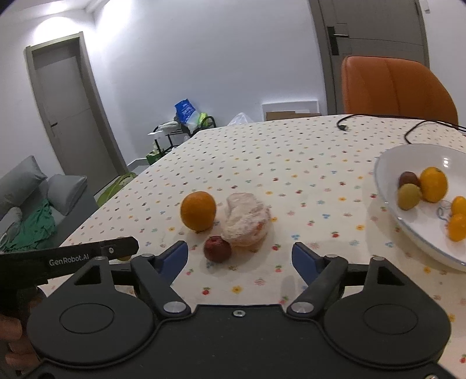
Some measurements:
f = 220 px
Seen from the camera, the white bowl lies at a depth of 19 cm.
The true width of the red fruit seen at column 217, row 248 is 3 cm.
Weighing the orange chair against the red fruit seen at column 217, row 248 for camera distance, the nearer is the red fruit.
